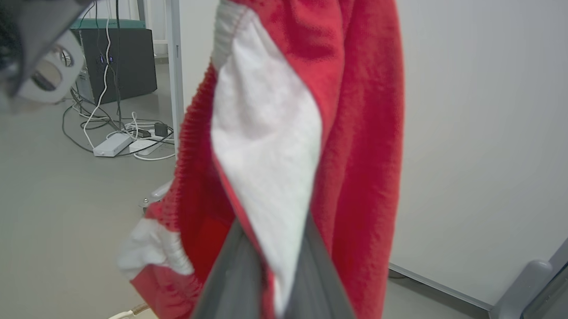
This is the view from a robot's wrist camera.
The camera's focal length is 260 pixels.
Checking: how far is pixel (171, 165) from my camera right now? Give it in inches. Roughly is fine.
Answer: About 42 inches from the camera.
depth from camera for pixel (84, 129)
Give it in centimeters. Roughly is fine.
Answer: About 127 centimeters.
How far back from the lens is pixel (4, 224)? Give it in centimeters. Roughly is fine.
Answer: Roughly 70 centimeters from the viewpoint.
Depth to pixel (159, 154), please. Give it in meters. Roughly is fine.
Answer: Somewhere near 1.14 meters.
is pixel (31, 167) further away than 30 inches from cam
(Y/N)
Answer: Y
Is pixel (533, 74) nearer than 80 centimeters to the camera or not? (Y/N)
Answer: Y
